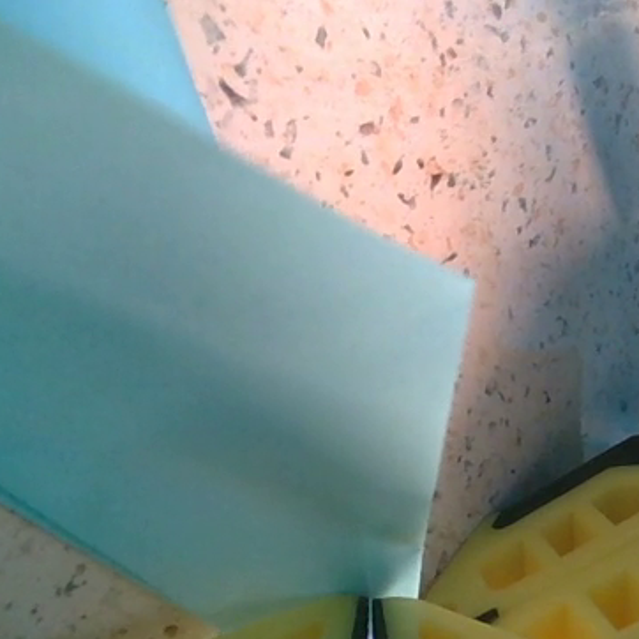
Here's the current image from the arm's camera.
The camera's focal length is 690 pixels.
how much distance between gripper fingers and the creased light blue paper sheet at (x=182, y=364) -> 44 mm
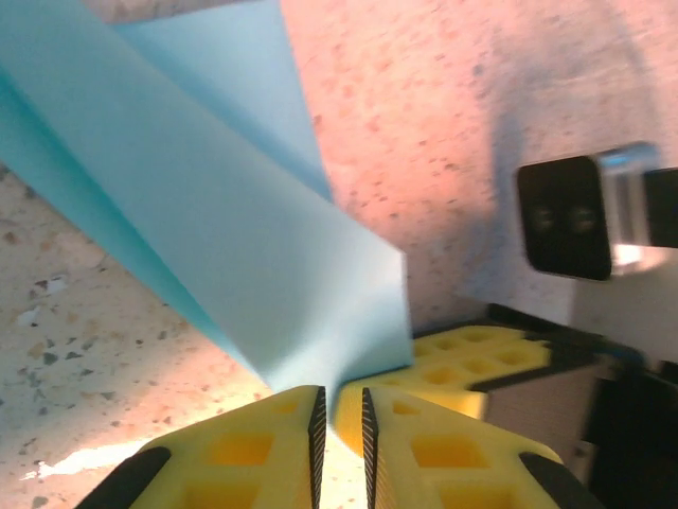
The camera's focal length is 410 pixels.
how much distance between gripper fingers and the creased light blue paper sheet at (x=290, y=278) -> 34 mm
